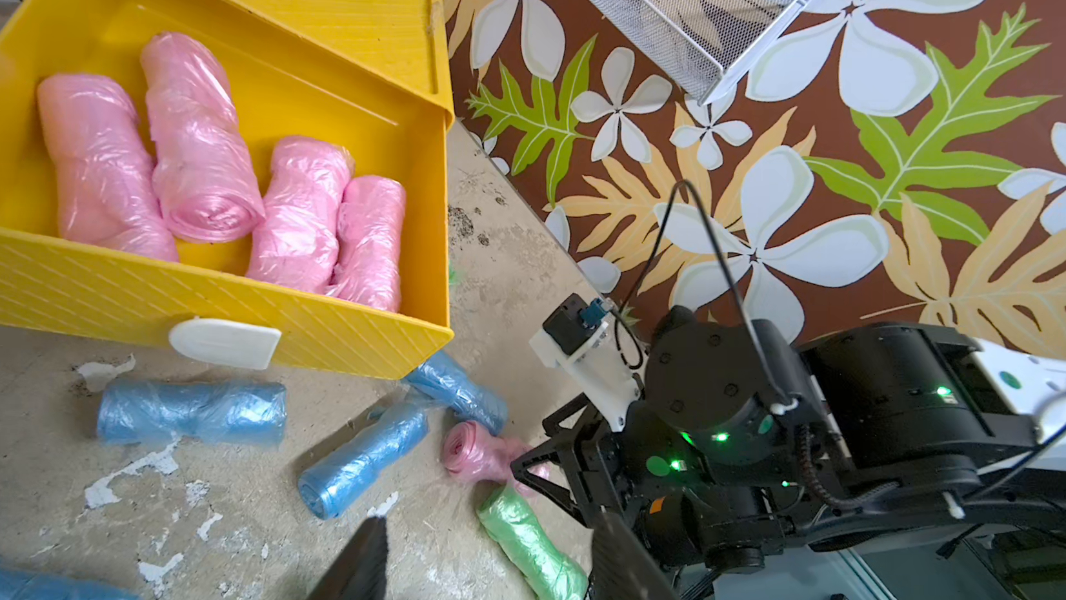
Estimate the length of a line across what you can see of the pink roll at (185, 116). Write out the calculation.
Real span ≈ 10.1 cm
Opposite edges: (161, 34), (222, 241)
Apparent span = √((222 - 161)² + (241 - 34)²) = 216 px
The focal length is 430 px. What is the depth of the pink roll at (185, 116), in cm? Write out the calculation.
Distance = focal length · real span / apparent span = 430 · 10.1 / 216 = 20.1 cm
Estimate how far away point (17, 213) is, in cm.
18.3
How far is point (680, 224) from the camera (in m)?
0.650
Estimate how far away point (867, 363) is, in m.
0.233
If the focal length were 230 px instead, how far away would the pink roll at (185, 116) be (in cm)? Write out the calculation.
Distance = focal length · real span / apparent span = 230 · 10.1 / 216 = 10.8 cm
